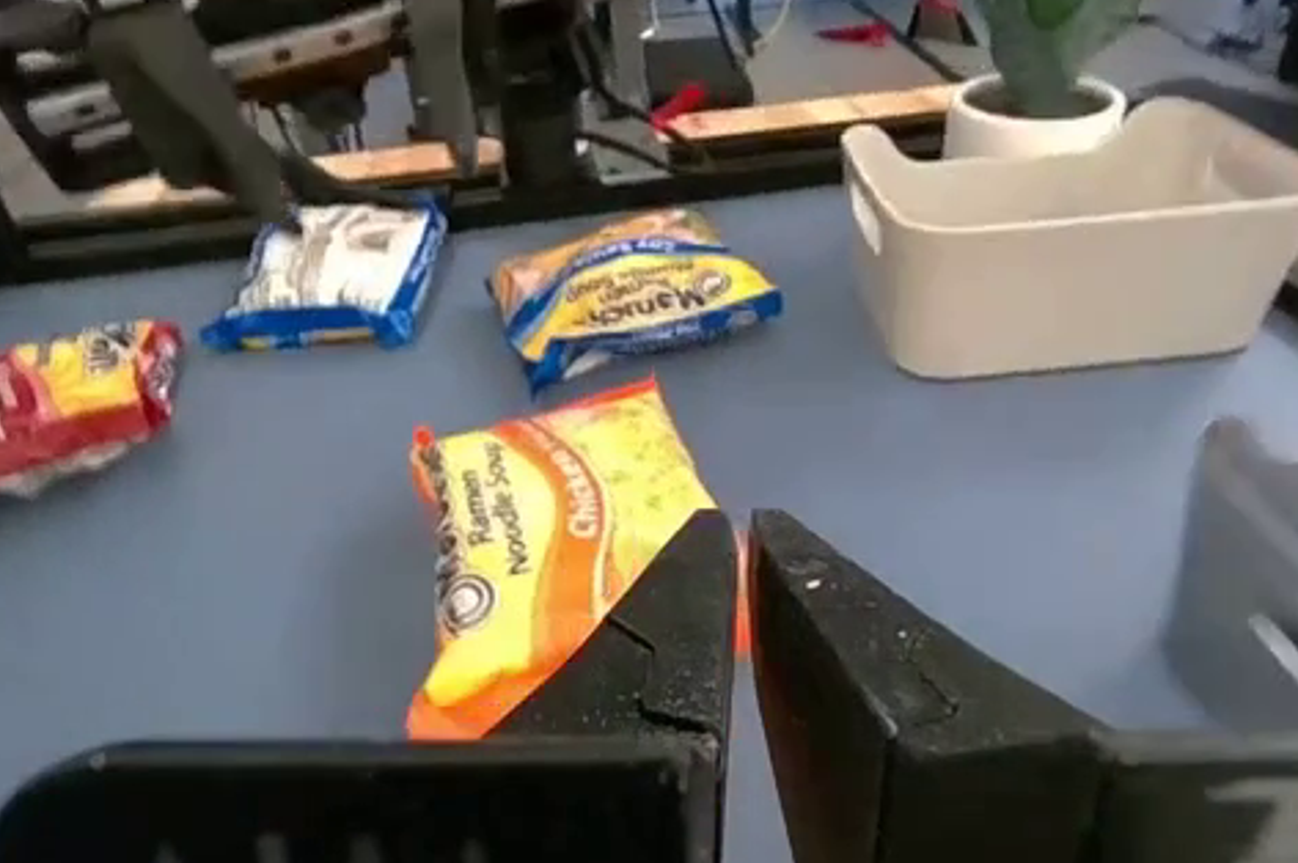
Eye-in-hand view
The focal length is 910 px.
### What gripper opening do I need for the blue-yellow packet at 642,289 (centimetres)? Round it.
12 cm

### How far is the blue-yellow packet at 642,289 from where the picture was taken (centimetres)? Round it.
45 cm

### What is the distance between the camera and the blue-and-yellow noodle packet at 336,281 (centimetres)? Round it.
49 cm

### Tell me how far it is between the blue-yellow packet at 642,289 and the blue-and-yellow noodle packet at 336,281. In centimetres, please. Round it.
17 cm

